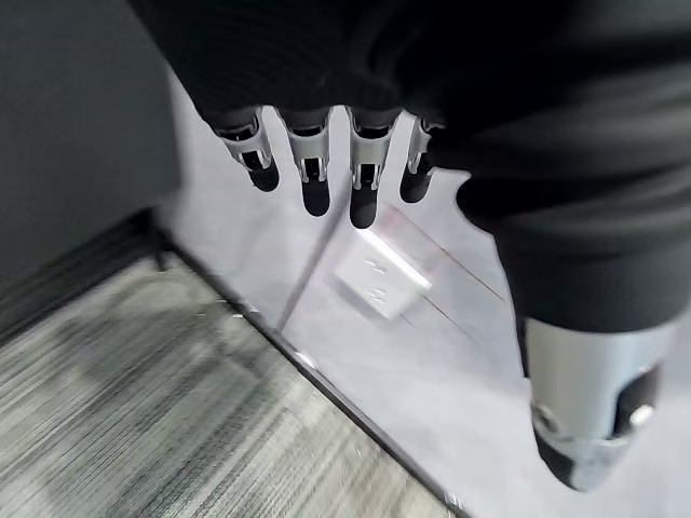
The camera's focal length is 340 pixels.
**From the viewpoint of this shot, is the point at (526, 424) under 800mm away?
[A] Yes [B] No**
A

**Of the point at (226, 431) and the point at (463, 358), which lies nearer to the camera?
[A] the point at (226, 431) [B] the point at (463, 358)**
B

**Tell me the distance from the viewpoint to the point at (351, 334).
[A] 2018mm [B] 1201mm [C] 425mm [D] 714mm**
C

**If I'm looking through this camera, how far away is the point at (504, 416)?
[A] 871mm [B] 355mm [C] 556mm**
B

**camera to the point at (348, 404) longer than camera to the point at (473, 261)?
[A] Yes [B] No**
A

